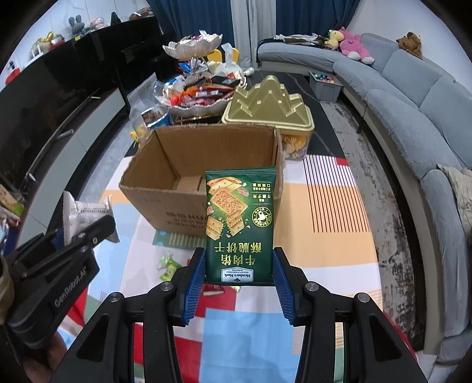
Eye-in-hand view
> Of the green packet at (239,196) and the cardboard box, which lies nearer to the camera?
green packet
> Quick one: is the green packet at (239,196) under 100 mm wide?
yep
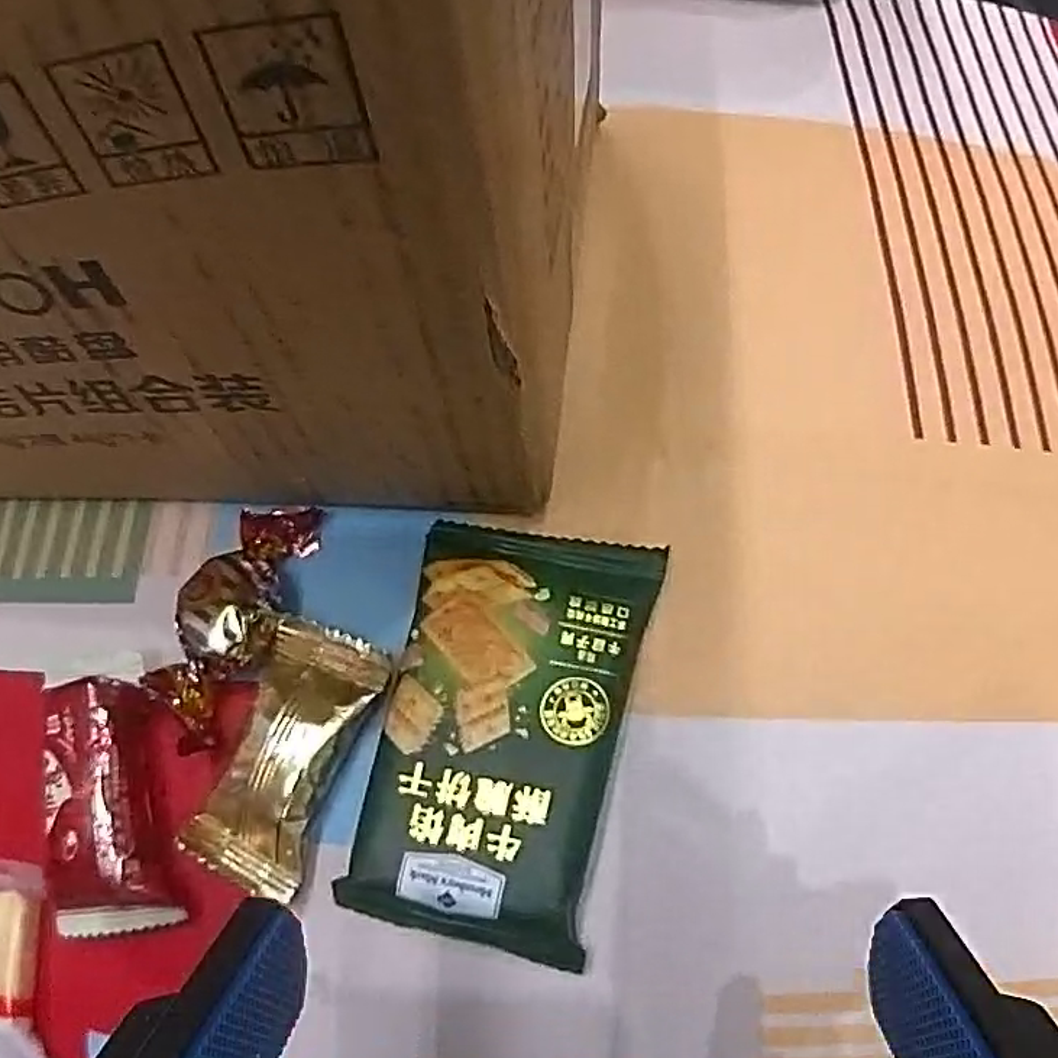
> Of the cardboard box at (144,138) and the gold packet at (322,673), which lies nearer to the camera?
cardboard box
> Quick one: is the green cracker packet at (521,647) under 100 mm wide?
yep
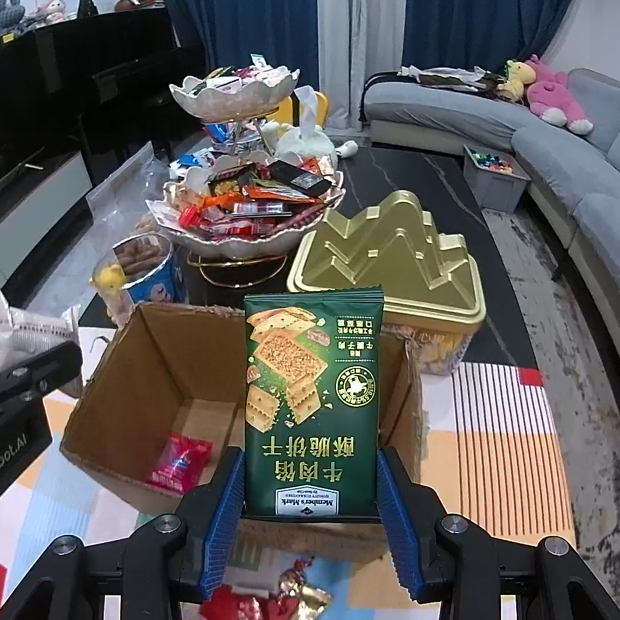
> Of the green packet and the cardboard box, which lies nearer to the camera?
green packet
